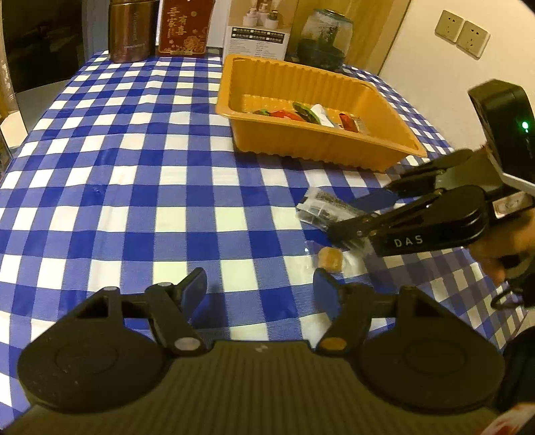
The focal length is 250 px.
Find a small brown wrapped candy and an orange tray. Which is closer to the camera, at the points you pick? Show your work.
Small brown wrapped candy: at (330, 259), depth ≈ 21.1 cm
Orange tray: at (367, 147), depth ≈ 27.5 cm
Comparison: 21.1 < 27.5
Closer: small brown wrapped candy
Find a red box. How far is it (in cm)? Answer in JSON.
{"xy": [186, 26], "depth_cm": 39.9}
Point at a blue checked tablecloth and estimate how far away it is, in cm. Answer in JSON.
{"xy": [133, 187], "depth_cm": 22.5}
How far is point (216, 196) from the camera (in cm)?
24.3
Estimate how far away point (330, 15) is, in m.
0.42
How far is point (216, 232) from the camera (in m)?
0.22
